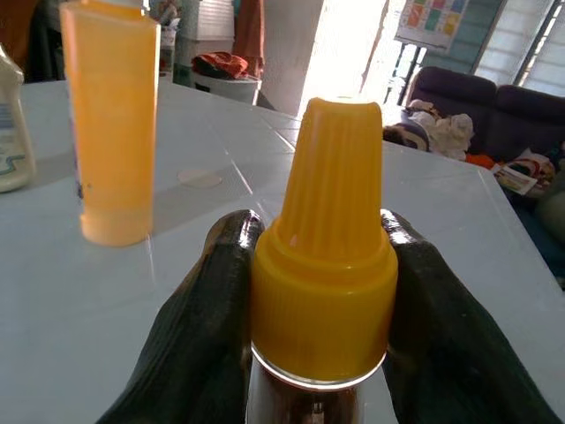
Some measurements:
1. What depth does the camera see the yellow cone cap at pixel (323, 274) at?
About 62 mm
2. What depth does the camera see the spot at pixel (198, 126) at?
About 533 mm
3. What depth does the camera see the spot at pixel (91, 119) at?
About 214 mm
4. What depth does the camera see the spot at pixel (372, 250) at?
About 65 mm
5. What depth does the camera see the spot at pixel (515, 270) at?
About 341 mm
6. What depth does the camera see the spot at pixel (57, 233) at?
About 251 mm
